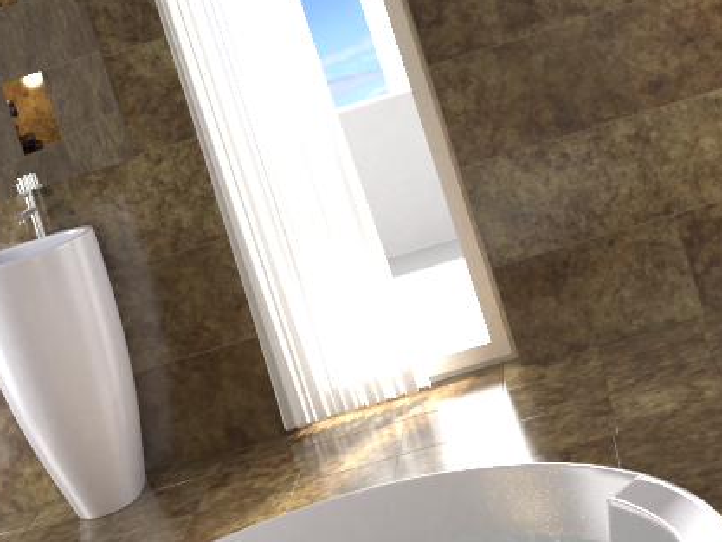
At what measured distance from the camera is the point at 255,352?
207 inches

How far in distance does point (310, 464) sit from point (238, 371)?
52 cm

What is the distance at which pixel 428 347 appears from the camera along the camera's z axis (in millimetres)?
5901

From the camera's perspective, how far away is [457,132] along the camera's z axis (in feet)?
16.4

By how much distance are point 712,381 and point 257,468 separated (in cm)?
153

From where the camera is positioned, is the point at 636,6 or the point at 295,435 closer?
the point at 636,6

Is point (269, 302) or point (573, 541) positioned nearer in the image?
point (573, 541)

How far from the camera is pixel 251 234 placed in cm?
511

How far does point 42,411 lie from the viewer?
4929mm

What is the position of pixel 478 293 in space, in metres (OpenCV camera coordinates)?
(0.41, 0.07, 5.23)

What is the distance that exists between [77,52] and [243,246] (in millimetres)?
868

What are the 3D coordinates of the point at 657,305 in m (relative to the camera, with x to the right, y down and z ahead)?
(0.99, 0.11, 5.07)

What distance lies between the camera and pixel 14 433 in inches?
213

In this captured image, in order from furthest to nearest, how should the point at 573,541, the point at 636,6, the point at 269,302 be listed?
the point at 269,302 > the point at 636,6 > the point at 573,541

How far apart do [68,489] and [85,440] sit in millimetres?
198

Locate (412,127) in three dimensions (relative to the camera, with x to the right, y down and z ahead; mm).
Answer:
(265, -735, 7608)

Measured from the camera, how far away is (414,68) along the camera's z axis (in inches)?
199

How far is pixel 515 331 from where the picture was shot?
16.9 ft

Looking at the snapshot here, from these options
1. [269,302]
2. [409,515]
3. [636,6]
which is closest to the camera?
[409,515]

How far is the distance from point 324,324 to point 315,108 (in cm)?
73

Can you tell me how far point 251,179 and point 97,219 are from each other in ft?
1.83

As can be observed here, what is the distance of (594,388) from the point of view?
186 inches

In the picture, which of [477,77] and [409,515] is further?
[477,77]
